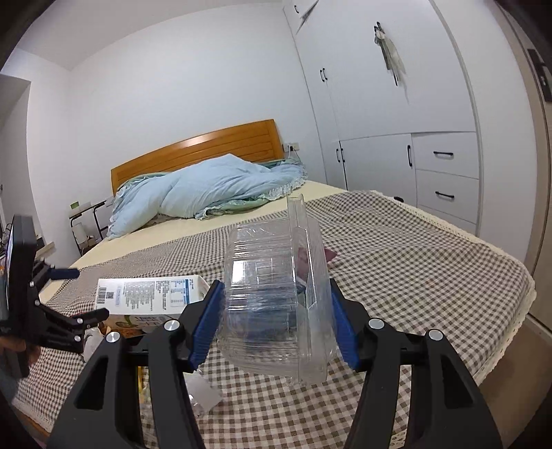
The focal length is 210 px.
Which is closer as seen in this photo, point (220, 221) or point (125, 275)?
point (125, 275)

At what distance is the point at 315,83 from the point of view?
5.635 ft

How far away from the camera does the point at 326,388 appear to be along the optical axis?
184mm

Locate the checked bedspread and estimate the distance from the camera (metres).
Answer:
(414,269), 0.331 metres

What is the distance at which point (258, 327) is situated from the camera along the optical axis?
0.096m

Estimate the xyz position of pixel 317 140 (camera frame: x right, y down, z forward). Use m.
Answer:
(0.457, -0.936, 2.085)

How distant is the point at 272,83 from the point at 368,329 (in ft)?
7.700

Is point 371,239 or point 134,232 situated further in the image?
point 134,232

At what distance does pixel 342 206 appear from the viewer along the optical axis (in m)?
0.703

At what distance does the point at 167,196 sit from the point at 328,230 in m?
1.138

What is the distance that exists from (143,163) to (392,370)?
225.0 centimetres

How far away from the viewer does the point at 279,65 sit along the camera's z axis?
5.860 ft

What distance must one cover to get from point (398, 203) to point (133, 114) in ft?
7.873

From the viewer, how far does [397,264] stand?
14.42 inches

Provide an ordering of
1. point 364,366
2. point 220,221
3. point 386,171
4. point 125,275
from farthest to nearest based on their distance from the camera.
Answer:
1. point 386,171
2. point 220,221
3. point 125,275
4. point 364,366

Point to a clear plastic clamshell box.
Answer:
(276, 297)

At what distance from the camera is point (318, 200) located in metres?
0.810

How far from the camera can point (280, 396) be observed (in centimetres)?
18.7

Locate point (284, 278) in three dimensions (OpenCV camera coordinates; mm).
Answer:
(5, 26, 108)
